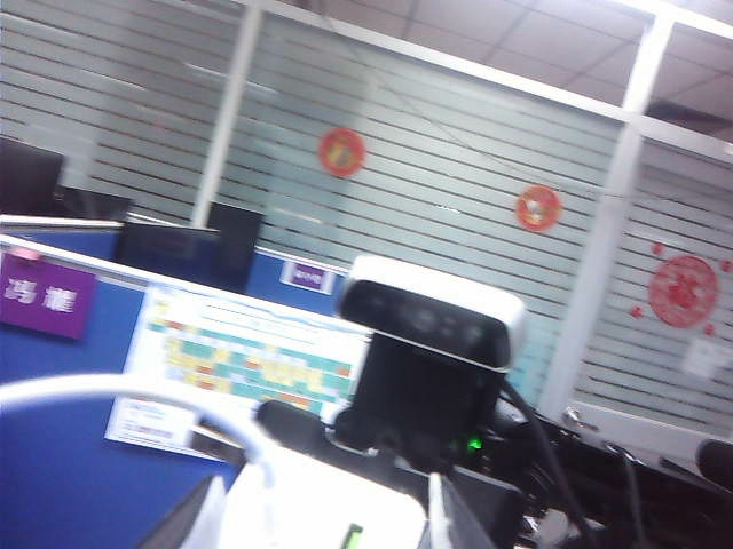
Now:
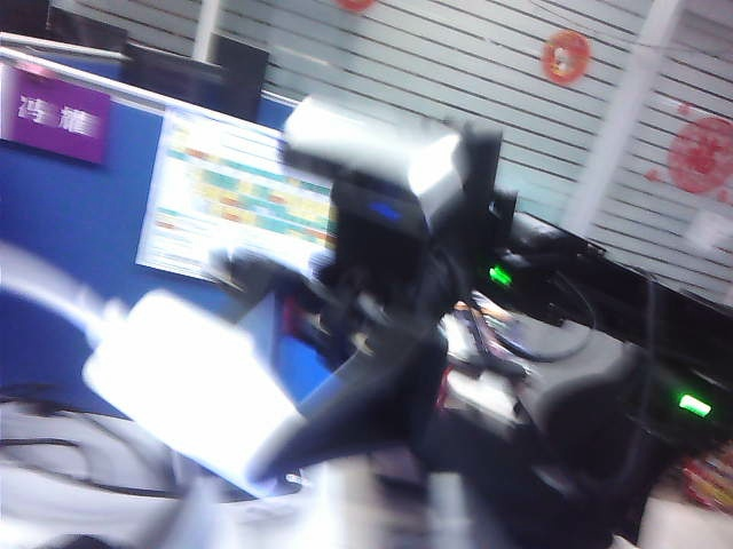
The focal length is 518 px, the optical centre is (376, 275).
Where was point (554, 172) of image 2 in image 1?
[540, 311]
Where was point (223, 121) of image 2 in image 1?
[205, 294]
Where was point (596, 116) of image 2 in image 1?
[573, 258]
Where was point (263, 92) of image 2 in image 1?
[257, 247]
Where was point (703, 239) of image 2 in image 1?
[698, 372]
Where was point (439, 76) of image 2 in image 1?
[421, 227]
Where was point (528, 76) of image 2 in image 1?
[504, 225]
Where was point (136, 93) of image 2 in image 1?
[120, 271]
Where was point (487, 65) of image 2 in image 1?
[465, 217]
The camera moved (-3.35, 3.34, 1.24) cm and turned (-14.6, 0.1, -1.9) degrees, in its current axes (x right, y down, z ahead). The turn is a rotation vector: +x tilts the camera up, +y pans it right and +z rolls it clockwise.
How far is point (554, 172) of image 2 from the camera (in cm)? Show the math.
Match in image 1: (540, 311)
Lens distortion: small
With the camera's turn undone = (540, 311) rotated by (14.6, -0.1, 1.9) degrees = (542, 183)
Shift in x = 542 − 554 = -12 px
Pixels from centre = 542 − 376 = 166 px
Depth = (focal length × move right − pixels from centre × move ahead) / shift = (518 × (-3.35) − 166 × 1.24) / (-12) = (-1735.3 − 205.84) / (-12) = -1941.14 / (-12) = 161.8 cm
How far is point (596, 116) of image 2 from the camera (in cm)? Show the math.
Match in image 1: (573, 258)
Lens distortion: small
With the camera's turn undone = (573, 258) rotated by (14.6, -0.1, 1.9) degrees = (583, 129)
Shift in x = 583 − 596 = -13 px
Pixels from centre = 583 − 376 = 207 px
Depth = (focal length × move right − pixels from centre × move ahead) / shift = (518 × (-3.35) − 207 × 1.24) / (-13) = (-1735.3 − 256.68) / (-13) = -1991.98 / (-13) = 153.2 cm
